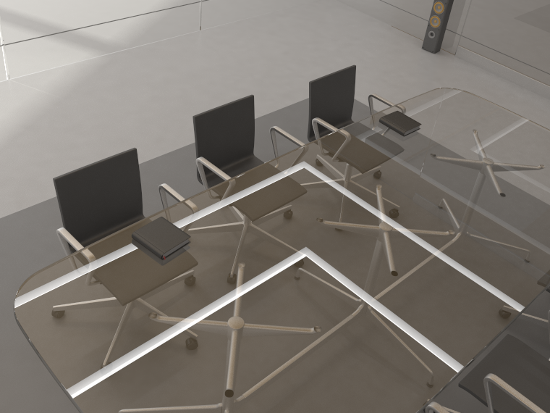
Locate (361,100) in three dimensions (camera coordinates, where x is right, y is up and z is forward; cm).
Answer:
(73, 89, 535)

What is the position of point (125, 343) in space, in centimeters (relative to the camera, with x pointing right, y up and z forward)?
(-52, -47, 226)

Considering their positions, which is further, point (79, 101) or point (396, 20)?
point (396, 20)

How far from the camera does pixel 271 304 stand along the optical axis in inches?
97.2

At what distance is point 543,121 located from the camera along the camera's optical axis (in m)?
5.40

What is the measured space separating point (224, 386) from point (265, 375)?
0.14m

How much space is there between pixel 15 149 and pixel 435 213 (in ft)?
9.26

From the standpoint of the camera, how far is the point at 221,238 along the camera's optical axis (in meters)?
2.73

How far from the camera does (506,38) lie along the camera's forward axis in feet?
19.1

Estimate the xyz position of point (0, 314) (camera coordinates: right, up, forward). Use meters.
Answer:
(-1.35, -0.53, 3.21)

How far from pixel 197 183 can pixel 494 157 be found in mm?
1862

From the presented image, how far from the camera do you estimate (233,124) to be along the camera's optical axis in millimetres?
3548

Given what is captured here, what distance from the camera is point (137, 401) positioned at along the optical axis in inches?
82.3

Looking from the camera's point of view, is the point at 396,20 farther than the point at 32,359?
Yes

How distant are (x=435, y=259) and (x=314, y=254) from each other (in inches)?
20.9

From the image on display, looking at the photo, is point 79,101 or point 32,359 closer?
point 32,359

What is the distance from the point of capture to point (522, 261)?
2.82 m

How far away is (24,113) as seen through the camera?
15.3 feet

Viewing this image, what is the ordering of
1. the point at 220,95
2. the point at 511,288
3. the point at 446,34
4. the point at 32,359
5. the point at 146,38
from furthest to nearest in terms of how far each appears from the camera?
the point at 446,34 → the point at 146,38 → the point at 220,95 → the point at 32,359 → the point at 511,288

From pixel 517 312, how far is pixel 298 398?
1004mm

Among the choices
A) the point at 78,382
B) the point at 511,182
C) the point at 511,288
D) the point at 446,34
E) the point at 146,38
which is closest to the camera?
the point at 78,382

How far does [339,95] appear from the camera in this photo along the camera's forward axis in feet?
13.2

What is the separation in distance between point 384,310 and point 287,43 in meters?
4.09
